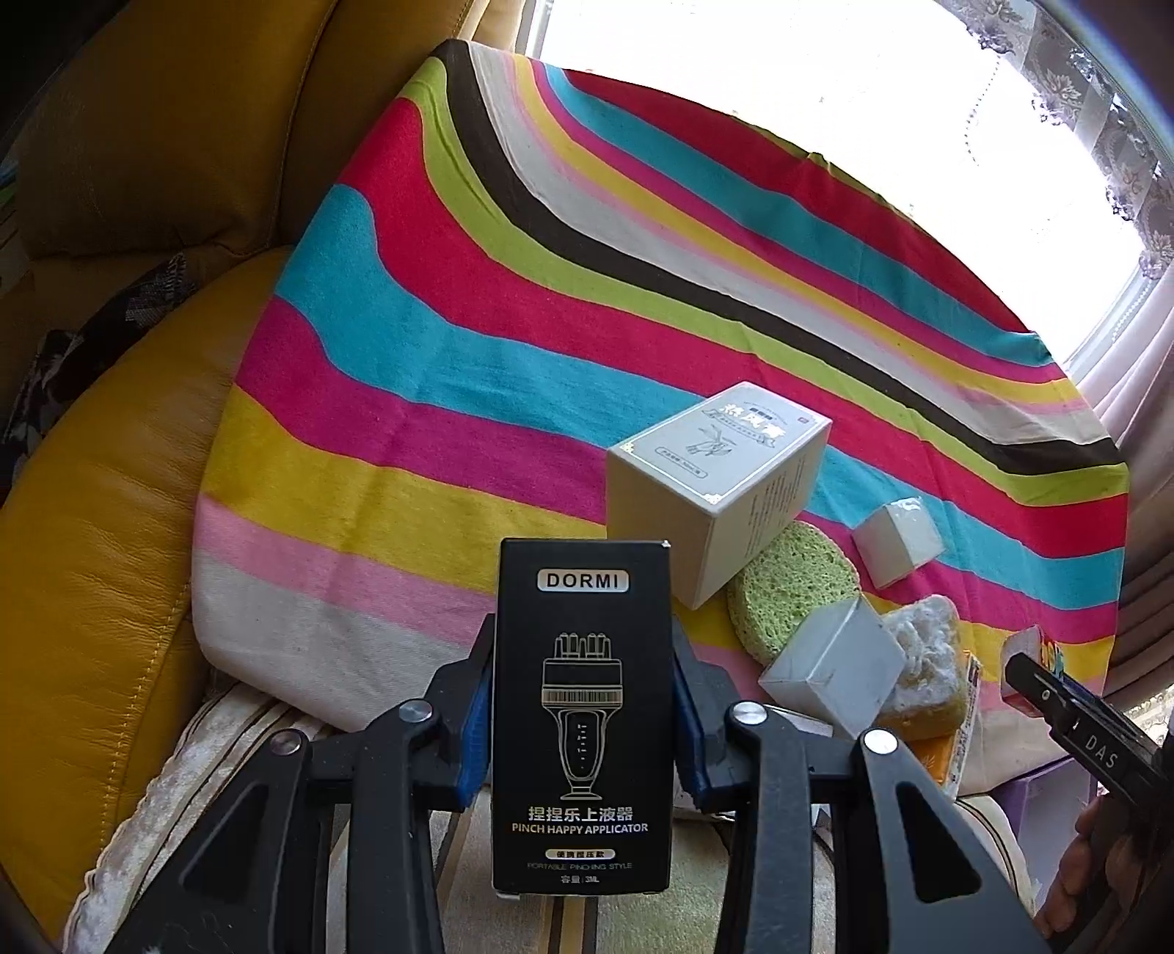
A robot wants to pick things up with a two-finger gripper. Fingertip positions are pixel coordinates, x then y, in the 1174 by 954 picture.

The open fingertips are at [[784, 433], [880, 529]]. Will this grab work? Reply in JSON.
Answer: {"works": false, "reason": "finger_hits_object"}

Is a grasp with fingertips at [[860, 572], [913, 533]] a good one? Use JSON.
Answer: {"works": true}

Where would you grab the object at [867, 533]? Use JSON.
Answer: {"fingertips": [[844, 498], [926, 596]]}

